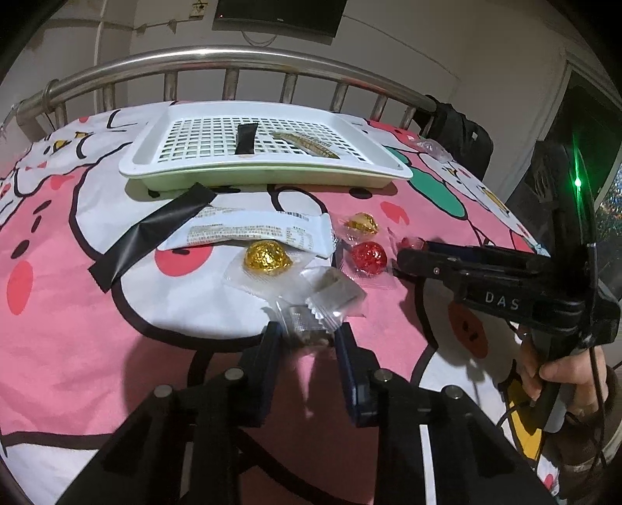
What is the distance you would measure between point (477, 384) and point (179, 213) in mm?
256

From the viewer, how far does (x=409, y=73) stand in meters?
1.32

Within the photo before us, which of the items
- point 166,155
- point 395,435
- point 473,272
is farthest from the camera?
point 166,155

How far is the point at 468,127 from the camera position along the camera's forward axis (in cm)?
67.5

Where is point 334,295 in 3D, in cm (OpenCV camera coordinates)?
(1.4, 1.5, 12.5)

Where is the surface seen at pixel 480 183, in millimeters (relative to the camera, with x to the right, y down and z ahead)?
(487, -237, 513)

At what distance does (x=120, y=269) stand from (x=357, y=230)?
17.9 centimetres

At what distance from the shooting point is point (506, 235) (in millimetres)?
336

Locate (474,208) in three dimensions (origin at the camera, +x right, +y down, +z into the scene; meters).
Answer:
(0.308, -0.111, 0.353)

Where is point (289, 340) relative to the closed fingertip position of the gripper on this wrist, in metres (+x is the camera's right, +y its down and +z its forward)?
(-0.009, 0.003, -0.012)

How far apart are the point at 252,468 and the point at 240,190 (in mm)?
210

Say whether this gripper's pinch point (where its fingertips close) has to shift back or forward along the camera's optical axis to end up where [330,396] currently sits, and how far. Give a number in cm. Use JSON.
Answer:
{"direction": "back", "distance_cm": 1.9}

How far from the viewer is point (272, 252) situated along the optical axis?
146 millimetres

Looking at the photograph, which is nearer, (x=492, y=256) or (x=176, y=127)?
(x=492, y=256)

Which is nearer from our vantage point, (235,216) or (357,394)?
(357,394)

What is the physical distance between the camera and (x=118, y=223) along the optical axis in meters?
0.15

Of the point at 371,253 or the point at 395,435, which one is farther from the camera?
the point at 371,253

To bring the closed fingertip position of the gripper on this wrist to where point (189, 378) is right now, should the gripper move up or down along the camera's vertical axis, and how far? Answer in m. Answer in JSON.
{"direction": "down", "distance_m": 0.020}

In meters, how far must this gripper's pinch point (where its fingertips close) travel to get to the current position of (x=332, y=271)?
0.04

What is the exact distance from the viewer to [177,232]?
0.15m

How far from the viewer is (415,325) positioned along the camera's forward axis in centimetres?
15.5

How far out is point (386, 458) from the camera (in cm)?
4.3

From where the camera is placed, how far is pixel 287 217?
16.7cm

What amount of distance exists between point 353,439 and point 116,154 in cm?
36.9

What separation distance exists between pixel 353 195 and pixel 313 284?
0.506 feet

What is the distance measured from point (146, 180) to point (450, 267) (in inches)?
9.52

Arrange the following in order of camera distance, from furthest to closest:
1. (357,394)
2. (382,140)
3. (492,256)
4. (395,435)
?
1. (382,140)
2. (492,256)
3. (357,394)
4. (395,435)
